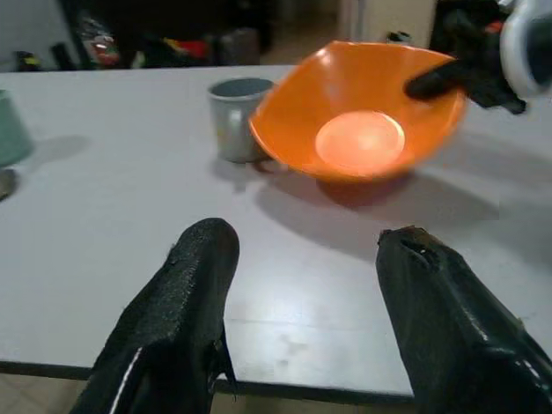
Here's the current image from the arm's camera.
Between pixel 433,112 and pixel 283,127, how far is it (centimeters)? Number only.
14.7
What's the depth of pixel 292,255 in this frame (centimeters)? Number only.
30.7
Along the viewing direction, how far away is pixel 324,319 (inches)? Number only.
9.9
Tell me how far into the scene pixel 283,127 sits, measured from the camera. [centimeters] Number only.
37.9
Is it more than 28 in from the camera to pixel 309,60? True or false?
False
